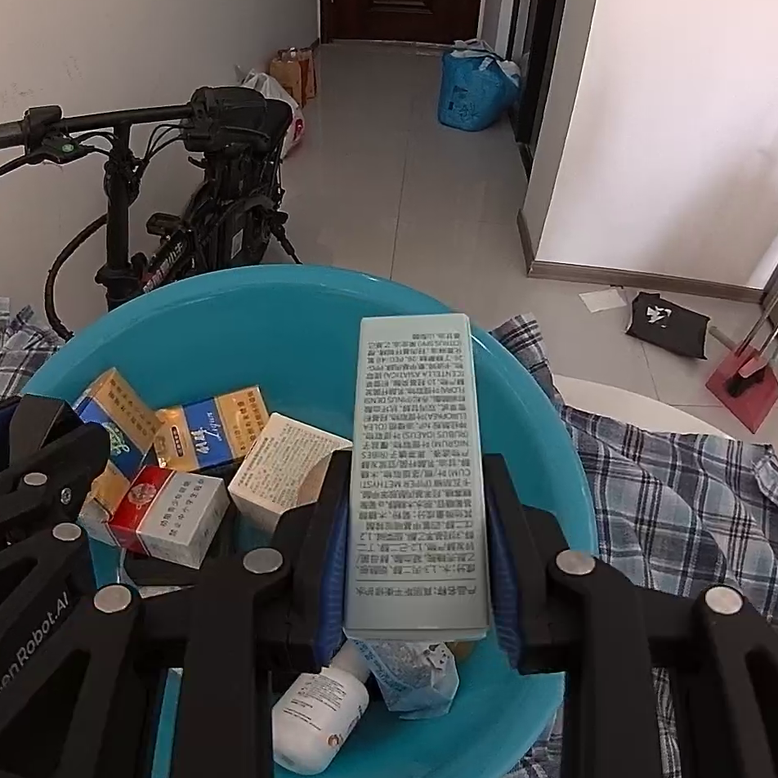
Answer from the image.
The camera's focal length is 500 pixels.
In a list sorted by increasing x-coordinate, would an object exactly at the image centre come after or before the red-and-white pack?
After
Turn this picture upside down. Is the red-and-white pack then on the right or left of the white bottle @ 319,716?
Right
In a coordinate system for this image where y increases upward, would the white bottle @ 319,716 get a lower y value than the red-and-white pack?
Yes
